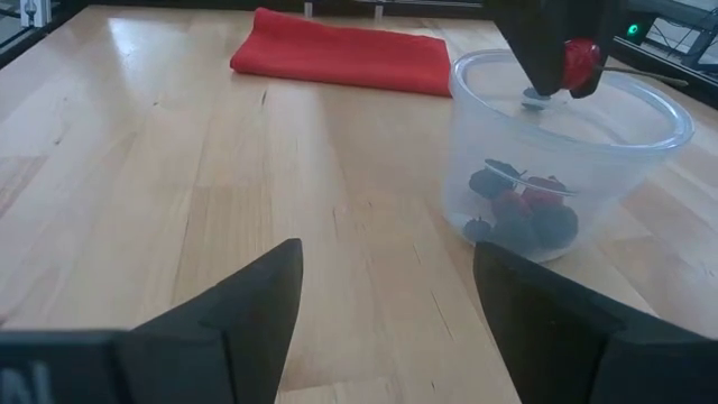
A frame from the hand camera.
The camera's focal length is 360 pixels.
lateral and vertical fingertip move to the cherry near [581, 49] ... 9.3 cm right, then 6.4 cm up
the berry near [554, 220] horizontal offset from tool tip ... 8.8 cm right
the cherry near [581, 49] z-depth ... 16.9 cm
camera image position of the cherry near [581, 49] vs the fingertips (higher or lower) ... higher
